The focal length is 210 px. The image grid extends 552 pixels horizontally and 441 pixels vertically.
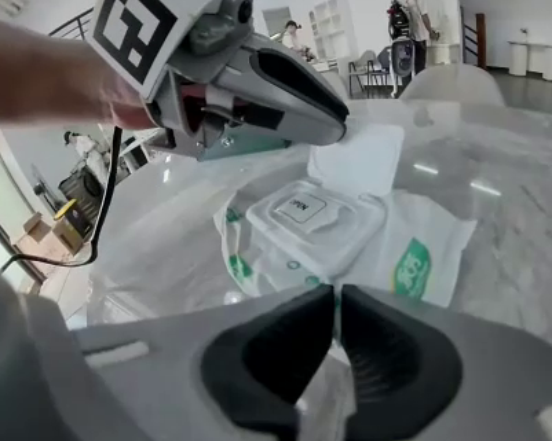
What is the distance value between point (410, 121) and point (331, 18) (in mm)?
4616

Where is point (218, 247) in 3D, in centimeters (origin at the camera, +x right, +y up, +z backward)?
(-6.4, -3.1, -24.0)

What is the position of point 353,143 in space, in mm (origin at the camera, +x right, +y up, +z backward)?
(60, 61, -148)

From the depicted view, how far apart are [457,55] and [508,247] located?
3458 millimetres

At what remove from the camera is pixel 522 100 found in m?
1.226

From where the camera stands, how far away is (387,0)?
183.3 centimetres

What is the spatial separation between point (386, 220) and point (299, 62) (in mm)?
162

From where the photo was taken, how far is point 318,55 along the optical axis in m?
3.661

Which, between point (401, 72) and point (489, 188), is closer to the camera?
point (489, 188)

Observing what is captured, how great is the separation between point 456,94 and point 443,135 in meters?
0.365

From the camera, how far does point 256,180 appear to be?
1.055 ft

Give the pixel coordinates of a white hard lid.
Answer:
(359, 161)

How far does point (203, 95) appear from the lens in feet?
0.444

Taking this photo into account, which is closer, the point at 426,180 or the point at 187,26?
the point at 187,26

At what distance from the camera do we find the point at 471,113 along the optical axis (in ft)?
0.756

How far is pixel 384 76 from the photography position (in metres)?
2.699

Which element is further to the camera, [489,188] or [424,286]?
[489,188]

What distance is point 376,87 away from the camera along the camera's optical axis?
306.8 centimetres
